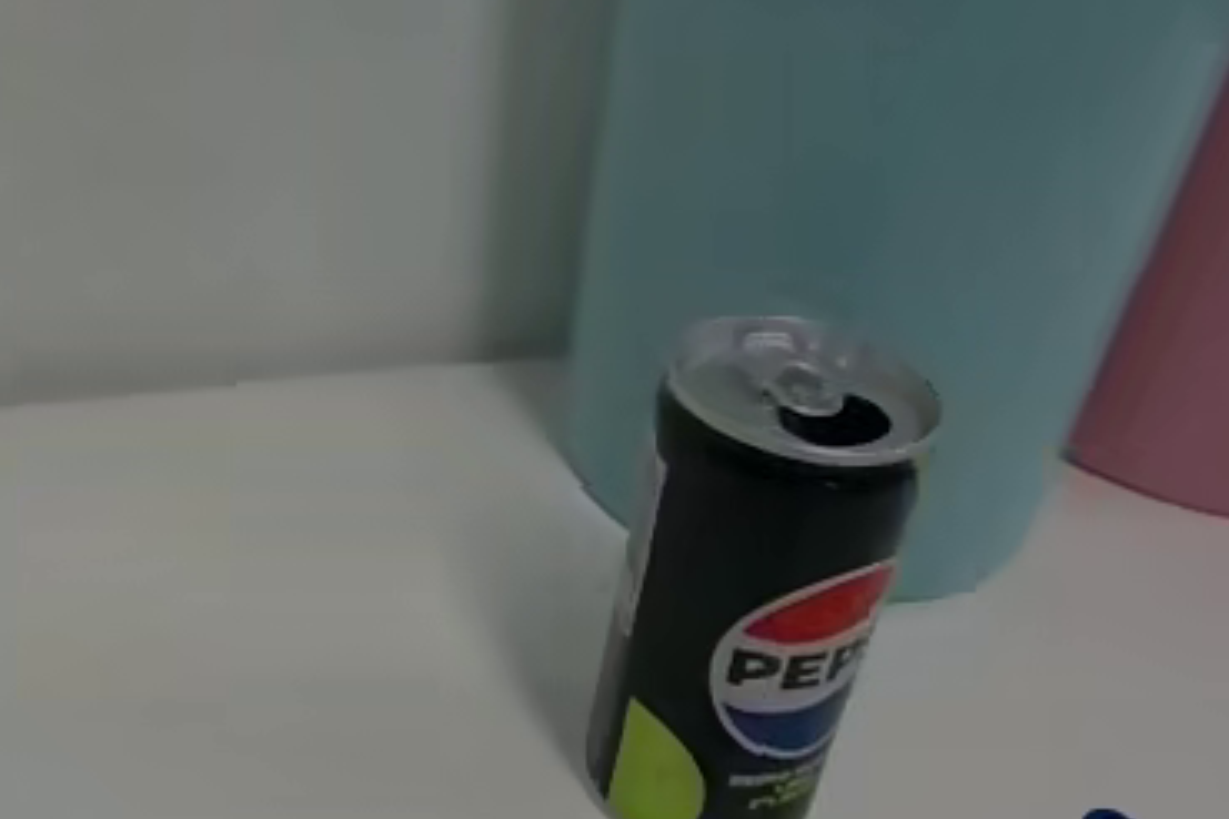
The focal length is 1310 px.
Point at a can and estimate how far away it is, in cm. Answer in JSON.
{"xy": [754, 587], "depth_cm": 23.0}
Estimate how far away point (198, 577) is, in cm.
32.7
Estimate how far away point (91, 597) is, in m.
0.314
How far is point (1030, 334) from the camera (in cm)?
31.5
